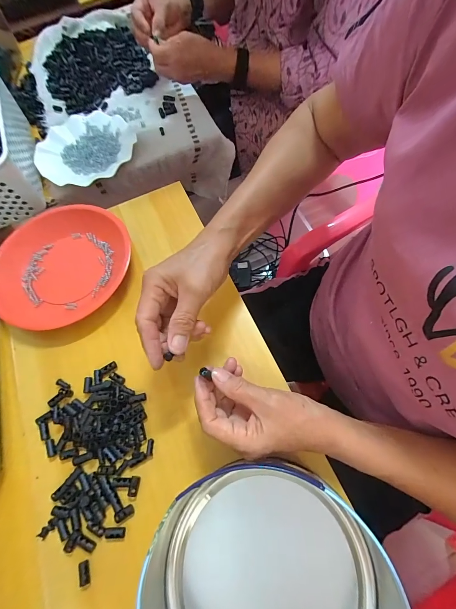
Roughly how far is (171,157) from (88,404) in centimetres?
46.7

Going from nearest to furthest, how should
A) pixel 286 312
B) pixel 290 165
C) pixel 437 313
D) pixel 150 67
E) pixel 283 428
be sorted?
pixel 437 313 < pixel 283 428 < pixel 290 165 < pixel 286 312 < pixel 150 67

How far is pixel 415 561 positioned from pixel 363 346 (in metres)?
0.665

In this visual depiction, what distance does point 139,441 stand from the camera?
311mm

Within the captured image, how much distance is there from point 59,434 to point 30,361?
104 millimetres

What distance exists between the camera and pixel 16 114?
0.554 meters

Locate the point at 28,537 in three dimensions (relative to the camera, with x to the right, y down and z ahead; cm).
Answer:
(-20.1, 23.5, 28.4)

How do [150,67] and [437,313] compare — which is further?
[150,67]

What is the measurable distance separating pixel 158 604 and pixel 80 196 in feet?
1.980

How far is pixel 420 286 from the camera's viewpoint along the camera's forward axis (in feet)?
0.642

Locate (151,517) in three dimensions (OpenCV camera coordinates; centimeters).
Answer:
(-7.6, 21.1, 27.8)

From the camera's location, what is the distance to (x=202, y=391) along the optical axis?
267 mm

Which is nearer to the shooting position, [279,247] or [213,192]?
[213,192]

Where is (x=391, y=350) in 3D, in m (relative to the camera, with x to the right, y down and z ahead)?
(0.145, 0.041, 0.250)

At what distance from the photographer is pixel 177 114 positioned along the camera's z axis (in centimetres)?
58.7

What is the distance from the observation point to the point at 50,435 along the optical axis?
32.0cm

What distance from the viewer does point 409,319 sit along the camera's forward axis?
21.8 centimetres

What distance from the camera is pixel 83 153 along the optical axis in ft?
1.822

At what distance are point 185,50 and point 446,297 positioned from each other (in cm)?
60.0

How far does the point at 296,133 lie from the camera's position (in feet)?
1.104

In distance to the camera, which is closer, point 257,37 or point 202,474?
point 202,474

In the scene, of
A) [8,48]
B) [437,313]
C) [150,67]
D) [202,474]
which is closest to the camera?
[437,313]

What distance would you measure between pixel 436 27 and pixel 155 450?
406 millimetres
